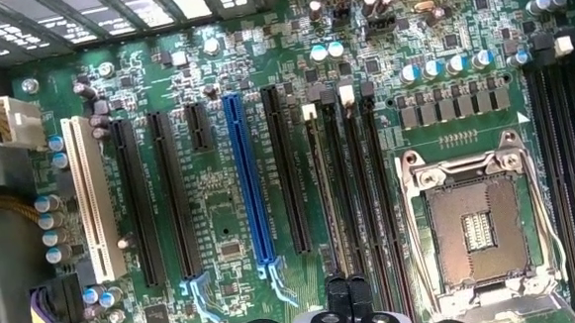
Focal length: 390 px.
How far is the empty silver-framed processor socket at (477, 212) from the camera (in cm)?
21.4
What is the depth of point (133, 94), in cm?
21.3
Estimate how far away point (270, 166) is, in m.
0.214
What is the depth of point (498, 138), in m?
0.216
